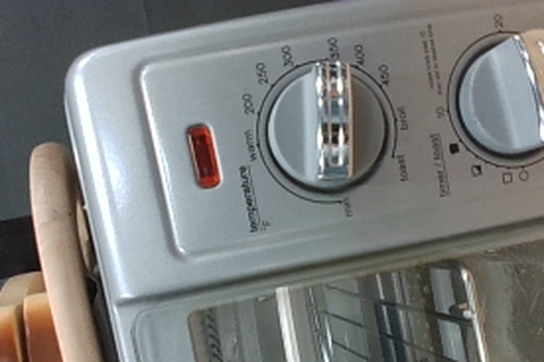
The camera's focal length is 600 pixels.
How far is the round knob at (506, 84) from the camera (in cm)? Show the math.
Real size: about 3.4 cm
Endpoints: (493, 48), (532, 151)
Size in pixels = sqrt((532 - 493)^2 + (151 - 48)^2) = 110 px
Distance from the camera = focal length * real size / size in pixels = 600 * 3.4 / 110 = 18.5 cm
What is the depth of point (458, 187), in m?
0.193
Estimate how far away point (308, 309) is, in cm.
42.1
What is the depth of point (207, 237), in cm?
18.6
